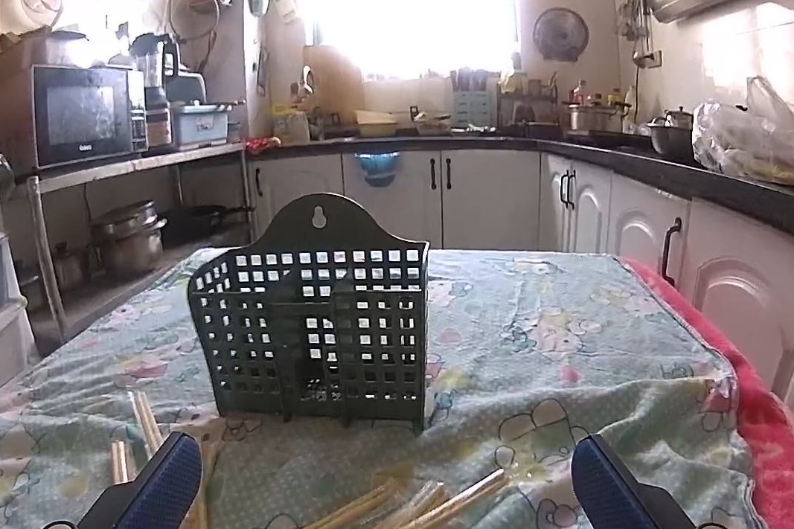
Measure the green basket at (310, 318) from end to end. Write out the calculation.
True size ≈ 17.6 cm
Edges: (304, 414), (310, 195)
Size in pixels = √((310 - 304)² + (414 - 195)²) = 219 px
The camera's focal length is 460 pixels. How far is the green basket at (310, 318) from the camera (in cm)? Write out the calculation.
Depth = focal length × true size / size in pixels = 460 × 17.6 / 219 = 37.0 cm
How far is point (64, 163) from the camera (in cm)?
87.6
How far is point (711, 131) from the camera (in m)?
0.509
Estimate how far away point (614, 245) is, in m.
0.984
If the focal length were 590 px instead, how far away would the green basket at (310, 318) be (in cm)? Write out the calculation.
Depth = focal length × true size / size in pixels = 590 × 17.6 / 219 = 47.4 cm
